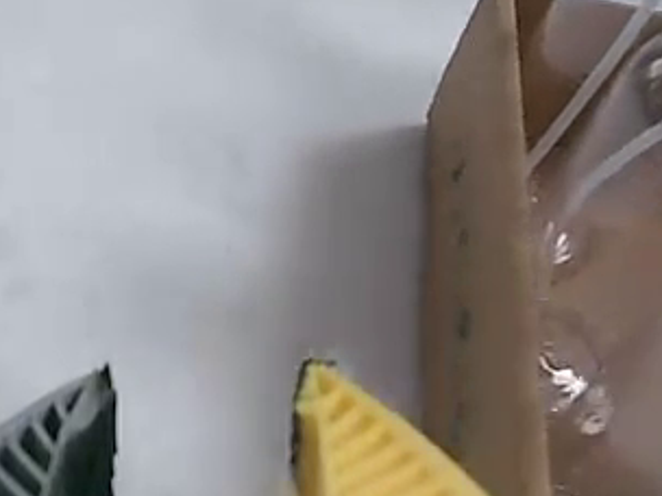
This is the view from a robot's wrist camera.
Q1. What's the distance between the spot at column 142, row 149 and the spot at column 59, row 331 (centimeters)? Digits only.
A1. 7.0

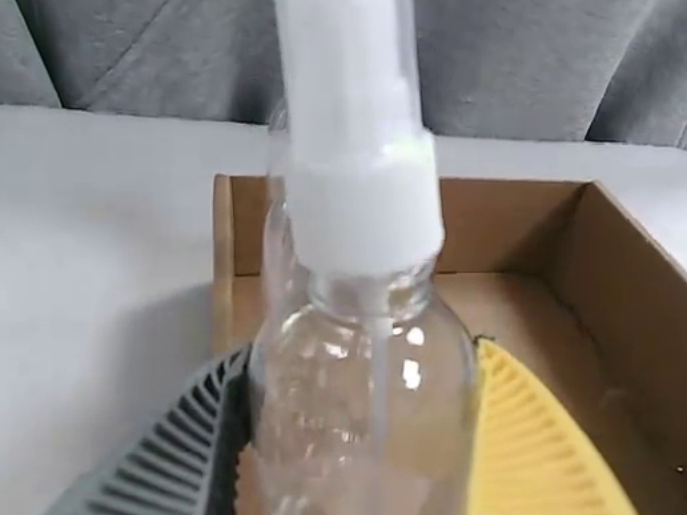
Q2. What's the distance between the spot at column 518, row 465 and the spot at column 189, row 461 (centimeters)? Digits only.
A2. 4.7

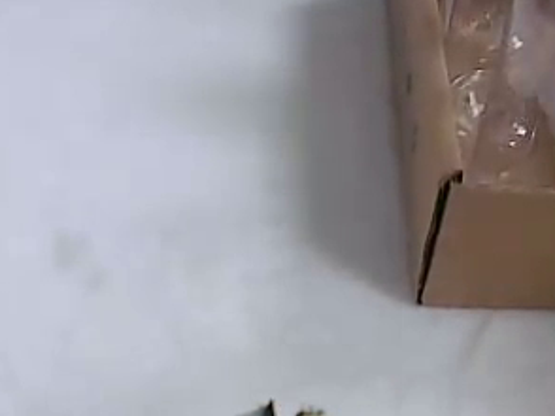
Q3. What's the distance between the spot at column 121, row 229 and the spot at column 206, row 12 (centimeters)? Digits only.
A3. 11.3

